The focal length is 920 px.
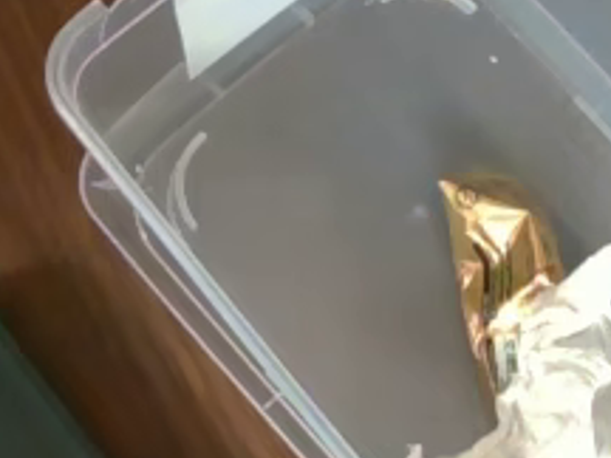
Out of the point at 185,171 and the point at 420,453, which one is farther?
the point at 185,171

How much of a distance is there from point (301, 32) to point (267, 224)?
0.080 m

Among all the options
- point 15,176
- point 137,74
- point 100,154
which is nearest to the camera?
point 100,154

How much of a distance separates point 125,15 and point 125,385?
140mm

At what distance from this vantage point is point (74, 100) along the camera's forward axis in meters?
0.265

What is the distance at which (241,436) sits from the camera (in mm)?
342

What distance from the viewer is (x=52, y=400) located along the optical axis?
1.087 feet

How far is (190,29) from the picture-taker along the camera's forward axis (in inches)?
12.39

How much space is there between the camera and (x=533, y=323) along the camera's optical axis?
1.038 feet

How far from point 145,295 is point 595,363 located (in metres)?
0.166

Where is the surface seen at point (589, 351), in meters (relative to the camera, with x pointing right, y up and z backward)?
(0.095, -0.042, -0.307)

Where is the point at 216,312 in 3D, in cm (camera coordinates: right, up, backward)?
(-2.5, -2.3, -25.2)

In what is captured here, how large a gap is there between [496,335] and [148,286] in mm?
132

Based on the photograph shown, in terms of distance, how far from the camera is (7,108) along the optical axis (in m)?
0.365

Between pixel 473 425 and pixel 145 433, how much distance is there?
0.125m

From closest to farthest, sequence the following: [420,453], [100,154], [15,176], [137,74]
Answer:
1. [100,154]
2. [137,74]
3. [420,453]
4. [15,176]

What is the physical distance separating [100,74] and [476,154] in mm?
160

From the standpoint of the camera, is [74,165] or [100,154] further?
[74,165]

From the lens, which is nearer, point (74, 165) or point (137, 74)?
point (137, 74)

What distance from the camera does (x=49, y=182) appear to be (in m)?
0.359

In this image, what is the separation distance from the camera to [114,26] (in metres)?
0.272

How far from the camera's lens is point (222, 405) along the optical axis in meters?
0.344

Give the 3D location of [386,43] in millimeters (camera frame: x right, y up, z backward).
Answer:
(32, 74, -382)
